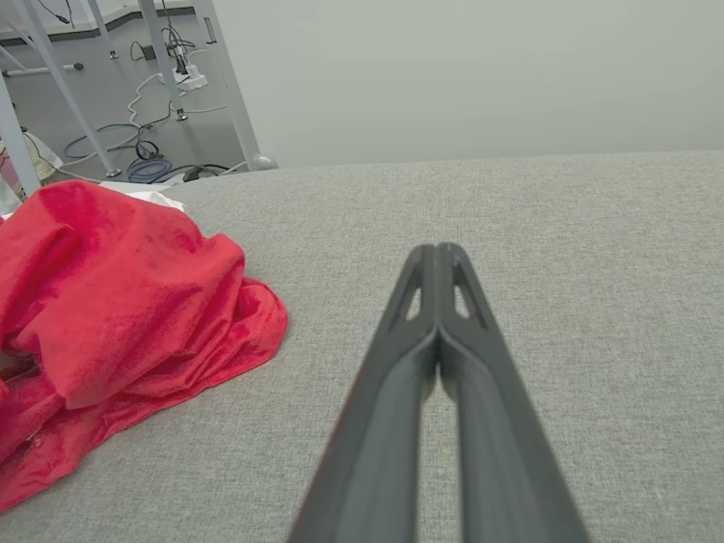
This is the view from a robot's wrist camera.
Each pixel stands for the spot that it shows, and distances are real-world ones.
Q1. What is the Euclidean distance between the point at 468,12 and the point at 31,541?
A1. 61.2 centimetres

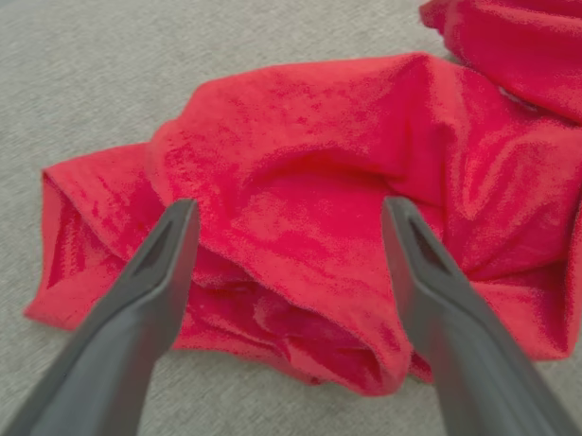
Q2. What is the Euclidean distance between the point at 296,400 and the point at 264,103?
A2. 10.0 centimetres

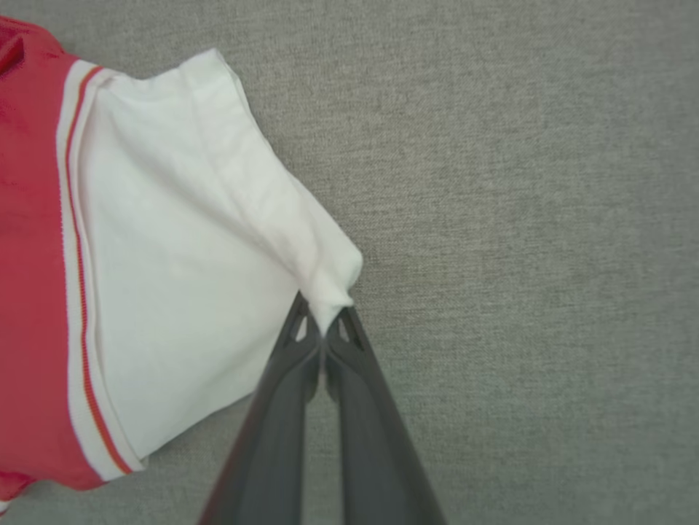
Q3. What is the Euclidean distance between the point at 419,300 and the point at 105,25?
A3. 18.3 centimetres

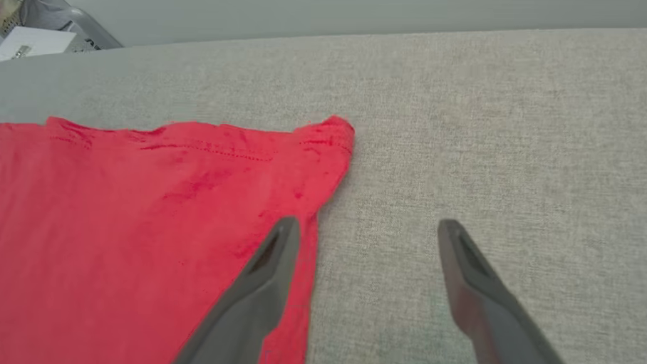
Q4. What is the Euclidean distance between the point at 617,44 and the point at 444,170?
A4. 14.3 centimetres

